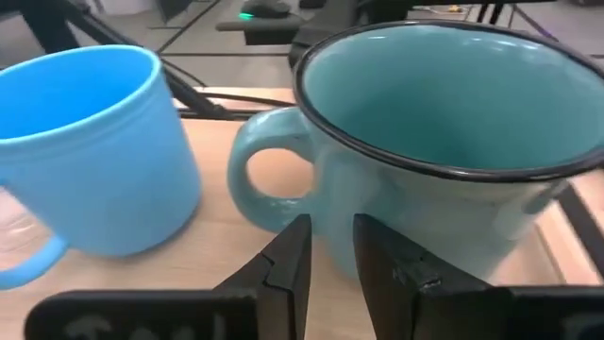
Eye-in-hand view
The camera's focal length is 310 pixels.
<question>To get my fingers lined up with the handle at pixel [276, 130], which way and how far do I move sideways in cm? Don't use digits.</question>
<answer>Left two centimetres</answer>
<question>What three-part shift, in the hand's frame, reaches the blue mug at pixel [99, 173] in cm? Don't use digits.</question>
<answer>Left nine centimetres, then up one centimetre, then forward two centimetres</answer>
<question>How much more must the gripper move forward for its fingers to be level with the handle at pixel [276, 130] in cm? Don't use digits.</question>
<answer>Three centimetres</answer>
